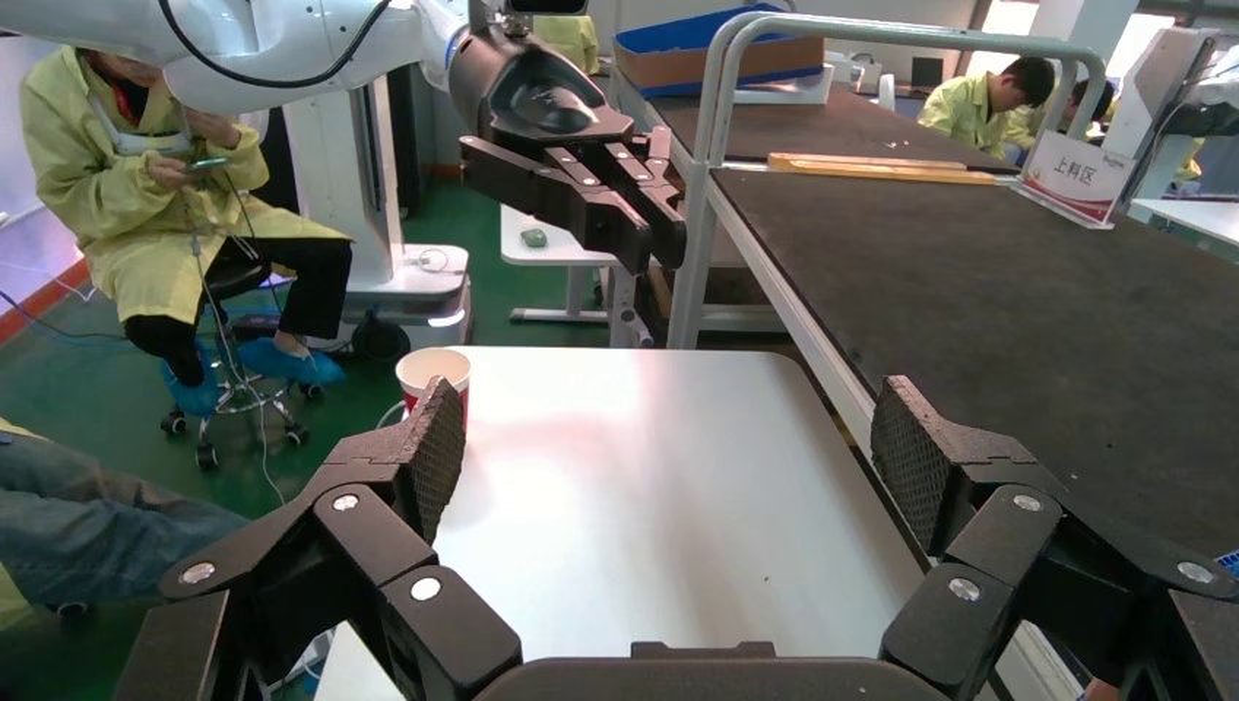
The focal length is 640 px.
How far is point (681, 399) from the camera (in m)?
0.915
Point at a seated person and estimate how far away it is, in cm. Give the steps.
Location: (162, 192)
Edges: (94, 280), (260, 138)
Apparent span = √((260 - 94)² + (280 - 138)²) = 218 px
True span ≈ 53.4 cm
Distance from the camera = focal length × true span / apparent span = 640 × 53.4 / 218 = 156.8 cm
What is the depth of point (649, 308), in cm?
156.7
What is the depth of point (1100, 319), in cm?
69.5
